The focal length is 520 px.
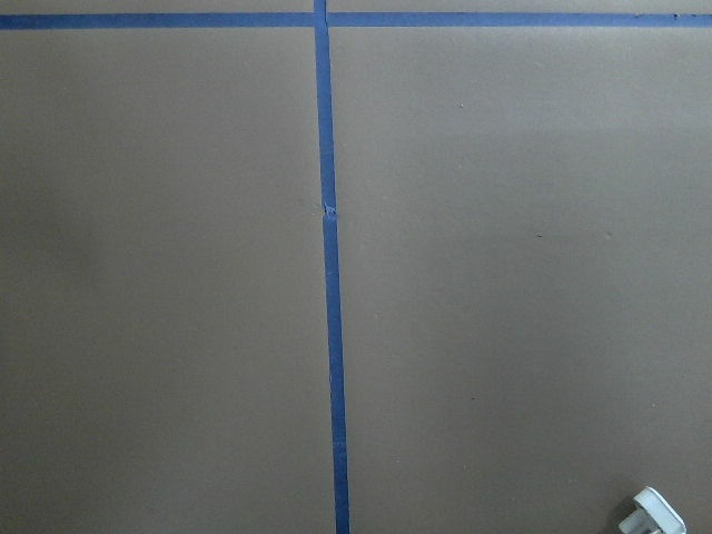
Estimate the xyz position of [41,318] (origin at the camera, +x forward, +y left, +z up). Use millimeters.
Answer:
(347, 212, -33)

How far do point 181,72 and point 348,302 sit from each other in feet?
0.637

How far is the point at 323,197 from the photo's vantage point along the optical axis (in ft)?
1.188

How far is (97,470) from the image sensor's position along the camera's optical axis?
13.84 inches

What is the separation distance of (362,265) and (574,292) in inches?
6.19

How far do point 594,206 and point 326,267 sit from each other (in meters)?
0.201

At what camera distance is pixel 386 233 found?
36.6 centimetres

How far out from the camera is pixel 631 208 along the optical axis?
1.250ft

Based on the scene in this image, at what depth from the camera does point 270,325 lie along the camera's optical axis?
0.360 meters

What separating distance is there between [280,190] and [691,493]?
0.379m

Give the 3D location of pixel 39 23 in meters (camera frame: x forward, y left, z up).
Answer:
(0.344, 0.212, 0.165)

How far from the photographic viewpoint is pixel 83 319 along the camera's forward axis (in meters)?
0.350

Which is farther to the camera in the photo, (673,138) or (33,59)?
(673,138)

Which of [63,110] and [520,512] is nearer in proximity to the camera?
[63,110]

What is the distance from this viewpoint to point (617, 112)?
14.92 inches

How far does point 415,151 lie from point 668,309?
0.729ft

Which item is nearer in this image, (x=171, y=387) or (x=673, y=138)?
(x=171, y=387)

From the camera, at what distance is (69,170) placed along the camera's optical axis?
34.7cm

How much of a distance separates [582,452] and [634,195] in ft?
0.634

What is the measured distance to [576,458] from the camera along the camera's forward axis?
0.380 metres

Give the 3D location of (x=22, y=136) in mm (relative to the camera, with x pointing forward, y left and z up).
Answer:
(344, 223, 89)
